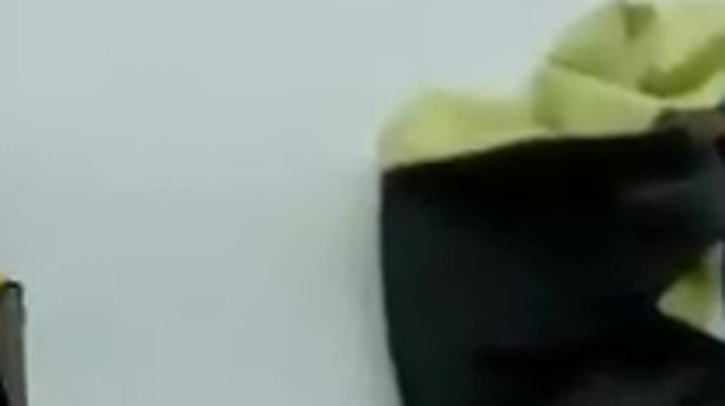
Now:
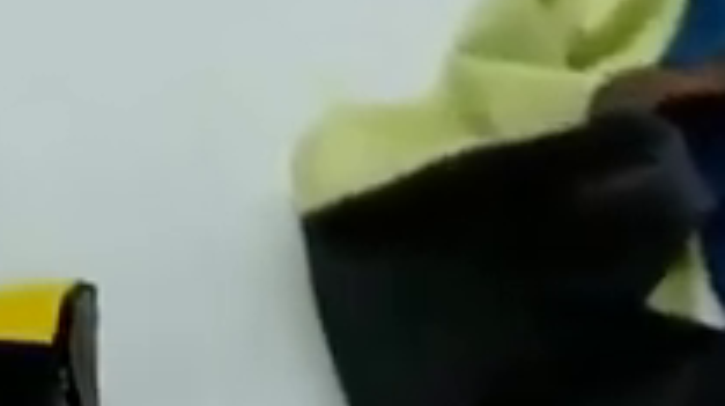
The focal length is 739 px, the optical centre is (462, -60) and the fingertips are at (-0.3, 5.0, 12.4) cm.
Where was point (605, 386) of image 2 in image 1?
[615, 370]
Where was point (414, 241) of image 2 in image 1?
[479, 207]
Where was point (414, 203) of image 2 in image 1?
[484, 173]
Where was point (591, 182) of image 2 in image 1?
[636, 185]
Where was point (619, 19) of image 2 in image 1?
[691, 65]
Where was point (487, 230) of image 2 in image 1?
[538, 213]
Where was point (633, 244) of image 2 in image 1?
[660, 246]
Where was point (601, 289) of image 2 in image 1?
[624, 284]
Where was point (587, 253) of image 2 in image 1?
[618, 248]
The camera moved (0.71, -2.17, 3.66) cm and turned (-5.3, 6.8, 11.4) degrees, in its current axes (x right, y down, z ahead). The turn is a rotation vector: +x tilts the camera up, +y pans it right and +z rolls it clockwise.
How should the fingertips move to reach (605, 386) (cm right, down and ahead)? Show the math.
Same point in image 1: (615, 370)
Lens distortion: too large to triangulate
Estimated depth ≈ 17.4 cm
Right of the camera ≈ 3.9 cm
Down from the camera ≈ 12.3 cm
Offset = (right, down, depth) − fingertips = (3.9, 12.3, 17.4) − (-0.3, 5.0, 12.4) = (4.2, 7.3, 5.0) cm
If I closed now, would that point be between the fingertips? no
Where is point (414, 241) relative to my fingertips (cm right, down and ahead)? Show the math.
Same point in image 1: (479, 207)
Lens distortion: large, but it has little effect on this depth
With the camera's turn undone = (479, 207) rotated by (5.3, -6.8, -11.4) degrees = (437, 133)
Disparity in y = 133 − 241 = -108 px
Pixels from centre = 133 − (-60) = 193 px
Depth = (focal length × move down − pixels from centre × move ahead) / disparity = (739 × (-2.17) − 193 × 3.66) / (-108) = (-1603.63 − 706.38) / (-108) = -2310.01 / (-108) = 21.4 cm
Right of the camera ≈ -1.5 cm
Down from the camera ≈ 9.2 cm
Offset = (right, down, depth) − fingertips = (-1.5, 9.2, 21.4) − (-0.3, 5.0, 12.4) = (-1.2, 4.2, 9.0) cm
If I closed now, would that point be between the fingertips? no
